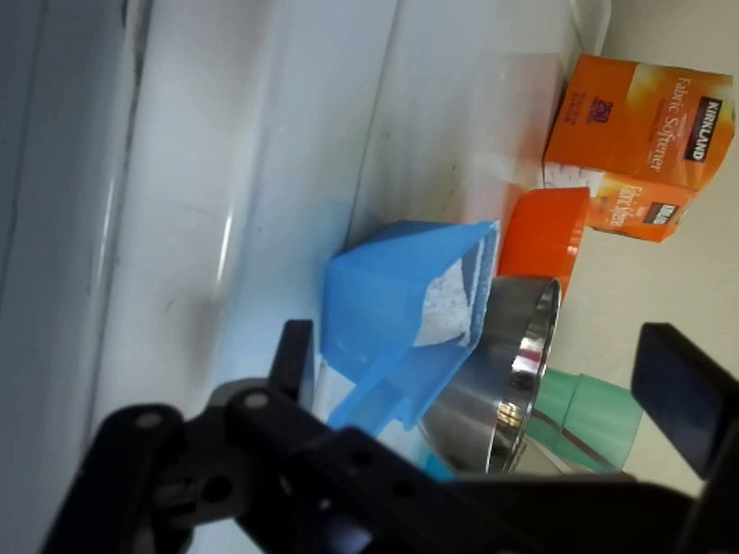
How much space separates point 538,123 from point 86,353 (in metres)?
0.40

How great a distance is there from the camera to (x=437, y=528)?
0.246 feet

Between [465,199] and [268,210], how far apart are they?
0.20m

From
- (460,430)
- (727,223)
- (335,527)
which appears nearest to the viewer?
(335,527)

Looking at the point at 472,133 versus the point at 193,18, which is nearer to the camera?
the point at 193,18

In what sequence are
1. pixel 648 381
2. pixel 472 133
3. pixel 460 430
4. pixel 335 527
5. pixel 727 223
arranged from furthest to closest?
pixel 727 223 > pixel 472 133 > pixel 460 430 > pixel 648 381 > pixel 335 527

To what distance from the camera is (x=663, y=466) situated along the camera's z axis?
0.79 m

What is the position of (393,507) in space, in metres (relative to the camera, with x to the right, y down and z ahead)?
(0.003, 0.031, 0.081)

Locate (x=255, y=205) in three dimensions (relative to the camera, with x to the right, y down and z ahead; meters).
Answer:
(-0.033, -0.020, 0.170)

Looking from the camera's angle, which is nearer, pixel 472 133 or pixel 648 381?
pixel 648 381

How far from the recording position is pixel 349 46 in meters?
0.19

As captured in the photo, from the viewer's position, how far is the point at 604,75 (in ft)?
1.72

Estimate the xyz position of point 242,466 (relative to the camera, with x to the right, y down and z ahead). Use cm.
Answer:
(-2.4, 3.6, 11.3)

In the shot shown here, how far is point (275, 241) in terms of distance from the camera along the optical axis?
185 mm

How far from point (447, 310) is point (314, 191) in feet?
0.28

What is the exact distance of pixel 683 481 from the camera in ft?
2.57

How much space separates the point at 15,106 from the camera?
0.18m

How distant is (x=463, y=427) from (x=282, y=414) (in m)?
0.19

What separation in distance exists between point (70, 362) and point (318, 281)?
8.5cm

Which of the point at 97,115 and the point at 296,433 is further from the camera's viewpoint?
the point at 97,115

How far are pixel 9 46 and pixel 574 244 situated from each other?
0.43 metres

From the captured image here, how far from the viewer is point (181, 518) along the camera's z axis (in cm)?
11.1

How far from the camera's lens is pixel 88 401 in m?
0.18
